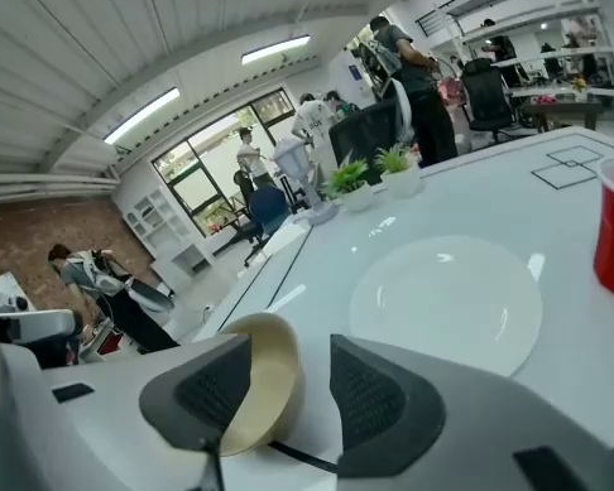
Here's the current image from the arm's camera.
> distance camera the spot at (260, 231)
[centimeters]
231cm.
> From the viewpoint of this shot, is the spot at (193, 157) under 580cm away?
Yes.
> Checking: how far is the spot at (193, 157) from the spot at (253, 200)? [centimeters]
259cm.
